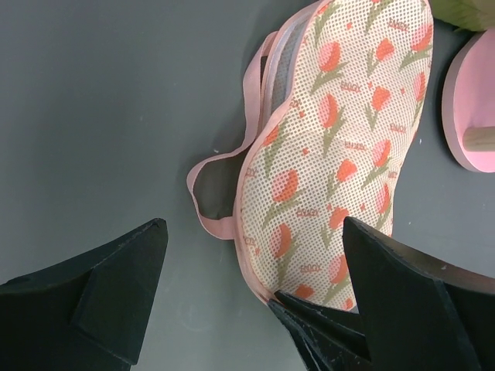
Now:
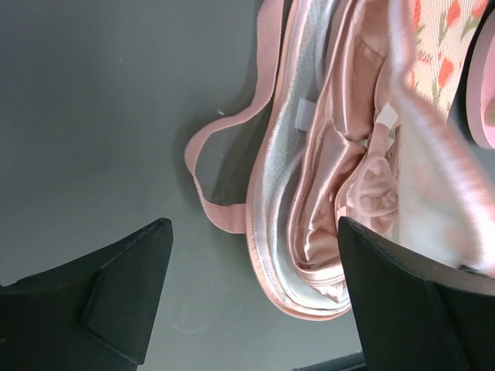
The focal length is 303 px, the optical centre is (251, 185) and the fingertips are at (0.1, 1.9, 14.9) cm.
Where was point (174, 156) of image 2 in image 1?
[178, 183]
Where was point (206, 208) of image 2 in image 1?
[202, 220]
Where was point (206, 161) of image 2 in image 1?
[205, 186]
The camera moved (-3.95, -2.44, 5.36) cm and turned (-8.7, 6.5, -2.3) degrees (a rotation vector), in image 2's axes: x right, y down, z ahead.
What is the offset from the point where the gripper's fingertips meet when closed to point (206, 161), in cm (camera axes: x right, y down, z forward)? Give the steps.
In image 1: (205, 186)
Lens distortion: small
With the camera's turn undone = (205, 186) rotated by (8.7, -6.5, 2.3) degrees = (169, 136)
Shift in x = 169 − 206 = -37 px
Pixels from centre = 169 − 251 = -82 px
Depth = (focal length × move right − pixels from centre × move ahead) ÷ shift = (303 × (-3.95) − (-82) × 5.36) ÷ (-37) = (-1196.85 − (-439.52)) ÷ (-37) = -757.33 ÷ (-37) = 20.5 cm
Right of the camera = (x − centre x) × depth ÷ focal length = (206 − 251) × 20.5 ÷ 303 = -3.0 cm
Down from the camera = (y − centre y) × depth ÷ focal length = (161 − 185) × 20.5 ÷ 303 = -1.6 cm
From the fingertips = (right, down, depth) − fingertips = (-3.0, -1.6, 20.5) − (0.1, 1.9, 14.9) = (-3.1, -3.5, 5.6) cm
Is that point where the fingertips would close? no
